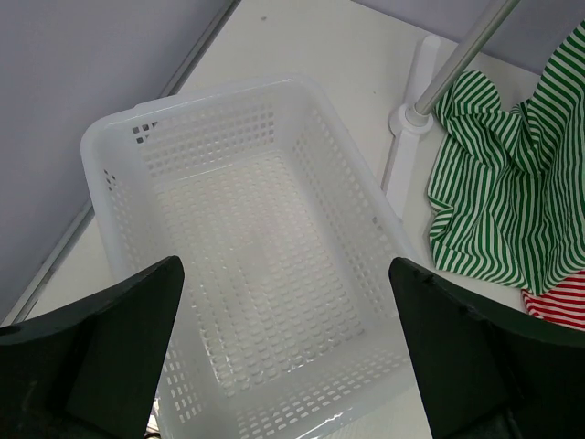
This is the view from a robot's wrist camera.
Depth check: which is nearer the camera, the white basket at (210, 119) or the point at (191, 83)?
(A) the white basket at (210, 119)
(B) the point at (191, 83)
(A)
quick check: the point at (290, 293) or the point at (493, 180) closer to cam?
(A) the point at (290, 293)
(B) the point at (493, 180)
(A)
i need the depth for the point at (448, 81)
(A) 0.811 meters
(B) 0.441 meters
(B)
Tell me the distance from the viewpoint to the point at (178, 157).
(A) 0.429 meters
(B) 0.678 meters
(A)
So how far away from us is the point at (196, 129) in this picture?
(A) 0.913 meters
(B) 0.409 meters
(C) 0.611 meters
(D) 0.274 meters
(B)
